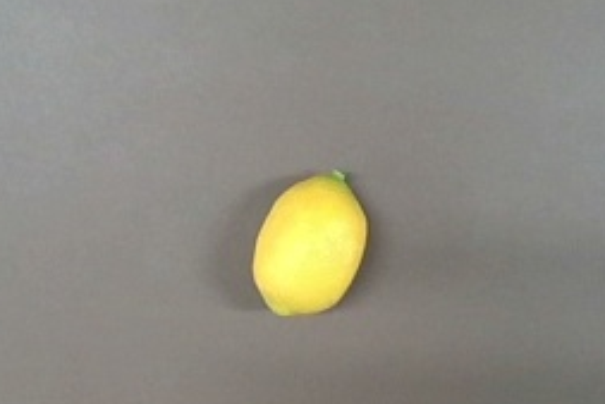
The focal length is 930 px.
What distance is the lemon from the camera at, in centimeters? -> 54.8
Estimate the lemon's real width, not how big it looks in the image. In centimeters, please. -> 6.4
